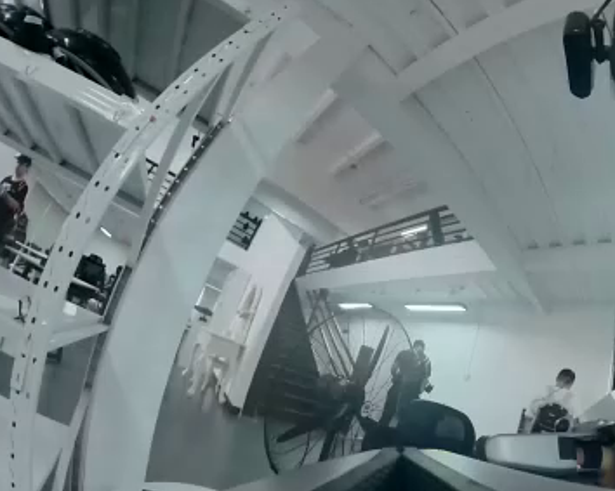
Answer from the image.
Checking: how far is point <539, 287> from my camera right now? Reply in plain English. It's roughly 7.7 feet from the lens.
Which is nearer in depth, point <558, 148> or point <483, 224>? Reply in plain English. Point <558, 148>, I think.
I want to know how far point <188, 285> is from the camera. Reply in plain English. Somewhere near 3.0 feet.
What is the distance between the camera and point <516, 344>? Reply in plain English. That's 8.2 feet.
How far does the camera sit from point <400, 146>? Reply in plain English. It's 5.9 feet away.
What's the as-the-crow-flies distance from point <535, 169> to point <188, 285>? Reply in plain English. Looks like 7.2 feet.
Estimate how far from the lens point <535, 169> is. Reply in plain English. It's about 4.9 feet away.
